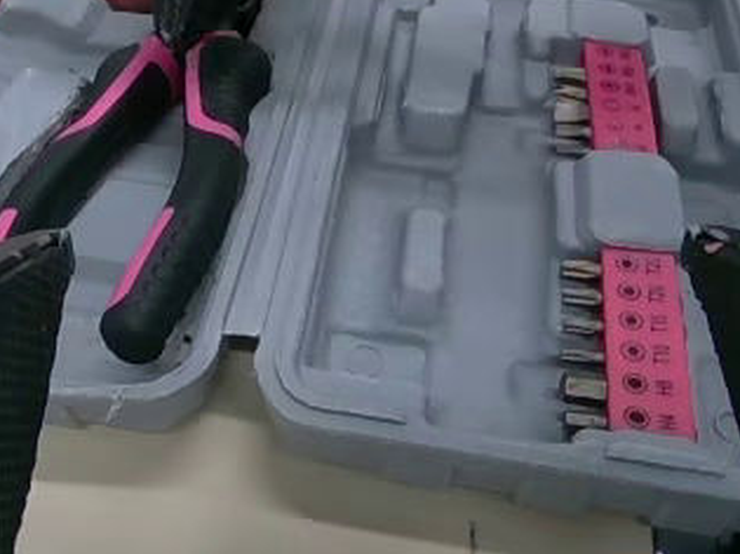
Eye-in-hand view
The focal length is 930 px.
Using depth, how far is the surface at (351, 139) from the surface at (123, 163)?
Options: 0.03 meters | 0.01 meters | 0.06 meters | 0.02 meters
0.06 meters
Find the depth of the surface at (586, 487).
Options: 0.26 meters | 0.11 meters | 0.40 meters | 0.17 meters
0.17 meters
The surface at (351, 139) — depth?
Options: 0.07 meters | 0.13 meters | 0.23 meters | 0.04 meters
0.23 meters
